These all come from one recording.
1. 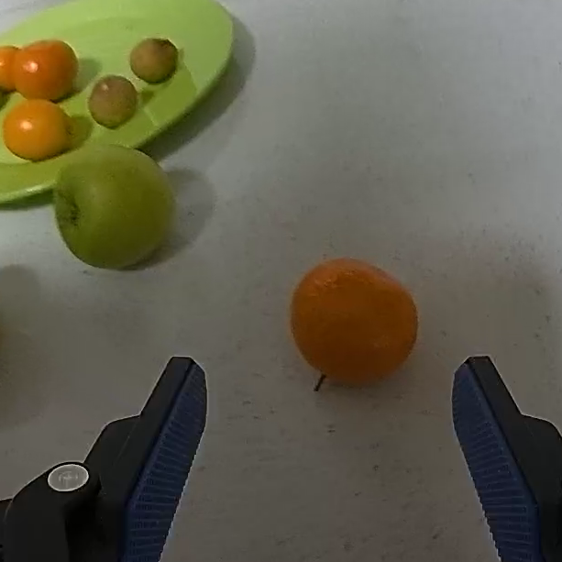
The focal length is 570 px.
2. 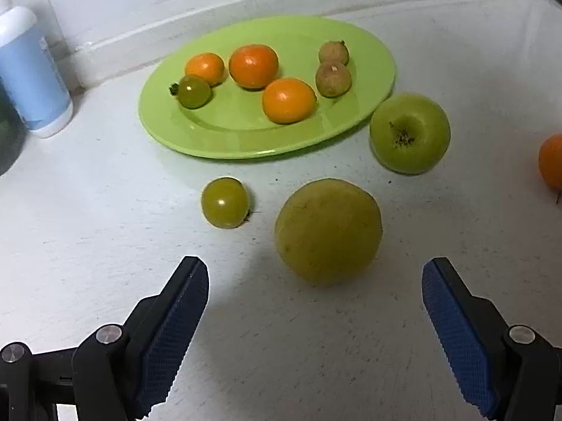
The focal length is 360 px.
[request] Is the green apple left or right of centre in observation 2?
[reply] Right.
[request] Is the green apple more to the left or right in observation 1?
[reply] Left.
